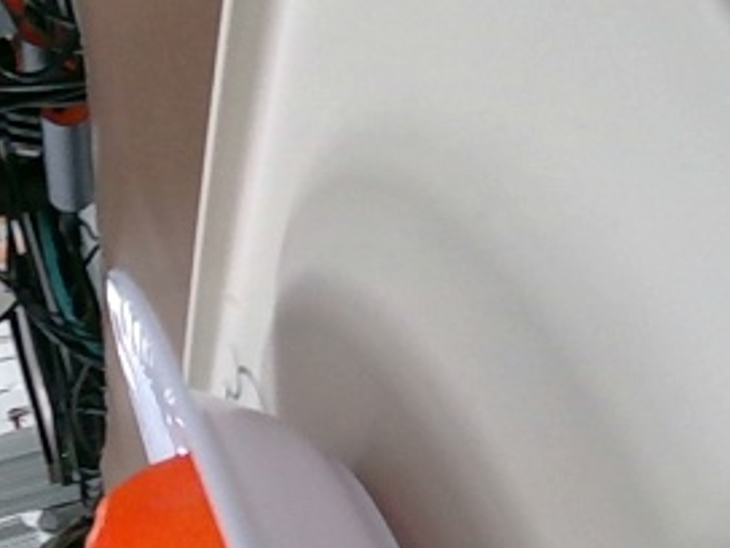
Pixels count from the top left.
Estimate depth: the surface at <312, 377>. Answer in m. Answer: 0.279 metres
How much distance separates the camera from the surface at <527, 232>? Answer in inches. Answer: 6.2 inches
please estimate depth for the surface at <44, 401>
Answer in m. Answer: 1.152 metres
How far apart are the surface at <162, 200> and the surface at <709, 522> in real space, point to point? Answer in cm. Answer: 35.0 centimetres
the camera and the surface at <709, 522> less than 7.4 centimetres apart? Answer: no
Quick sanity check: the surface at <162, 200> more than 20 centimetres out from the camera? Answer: yes
